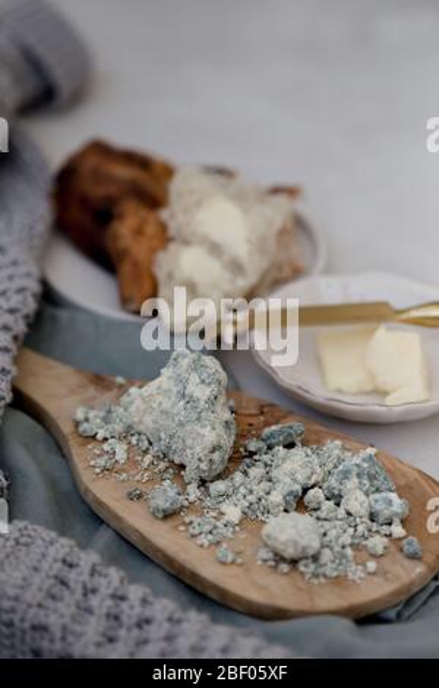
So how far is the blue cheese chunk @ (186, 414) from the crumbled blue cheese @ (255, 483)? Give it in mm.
It's about 47 millimetres.

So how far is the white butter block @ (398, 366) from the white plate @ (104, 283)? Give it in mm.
It's about 213 millimetres.

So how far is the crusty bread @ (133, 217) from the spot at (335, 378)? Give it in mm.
It's about 180 millimetres.

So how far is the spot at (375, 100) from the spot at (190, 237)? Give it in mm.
It's about 283 millimetres.

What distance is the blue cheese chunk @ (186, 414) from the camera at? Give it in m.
The camera is 0.709 metres from the blue cheese chunk @ (186, 414).

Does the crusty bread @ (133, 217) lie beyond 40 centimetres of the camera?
yes

